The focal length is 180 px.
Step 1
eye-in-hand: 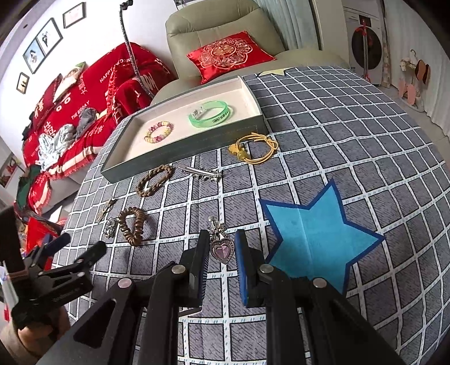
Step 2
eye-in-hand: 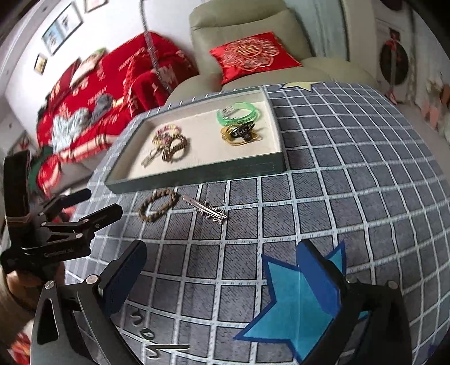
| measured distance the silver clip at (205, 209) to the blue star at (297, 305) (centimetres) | 14.4 |
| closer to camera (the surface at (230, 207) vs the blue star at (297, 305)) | blue star at (297, 305) |
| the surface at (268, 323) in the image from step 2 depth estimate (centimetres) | 11.6 |
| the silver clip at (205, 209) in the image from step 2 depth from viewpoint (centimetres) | 20.3 |
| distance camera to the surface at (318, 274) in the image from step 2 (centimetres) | 7.4 |
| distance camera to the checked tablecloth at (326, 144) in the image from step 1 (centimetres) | 20.0 |
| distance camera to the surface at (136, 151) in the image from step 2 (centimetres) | 34.9 |
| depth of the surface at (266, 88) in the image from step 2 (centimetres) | 39.0 |
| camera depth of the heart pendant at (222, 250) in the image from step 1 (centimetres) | 12.1 |
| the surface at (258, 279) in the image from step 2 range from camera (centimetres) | 14.5 |
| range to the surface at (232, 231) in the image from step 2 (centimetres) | 18.5 |
